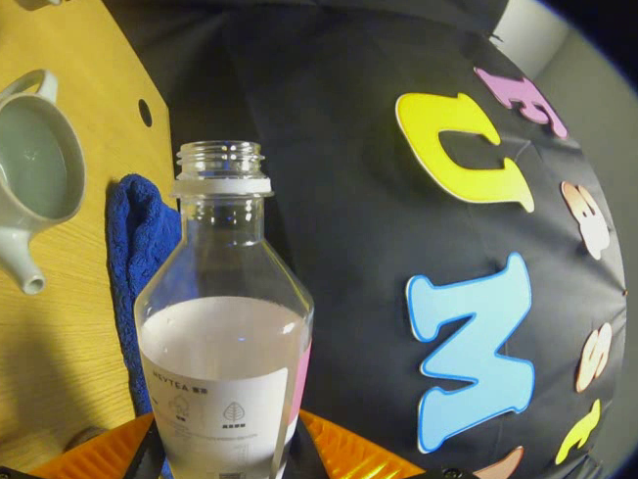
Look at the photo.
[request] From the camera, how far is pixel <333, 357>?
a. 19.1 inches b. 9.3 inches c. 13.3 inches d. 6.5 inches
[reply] a. 19.1 inches
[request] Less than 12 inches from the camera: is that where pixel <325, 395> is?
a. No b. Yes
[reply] a. No
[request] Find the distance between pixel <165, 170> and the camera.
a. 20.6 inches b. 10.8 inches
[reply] a. 20.6 inches
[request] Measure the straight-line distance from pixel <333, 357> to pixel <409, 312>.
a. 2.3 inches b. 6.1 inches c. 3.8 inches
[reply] b. 6.1 inches
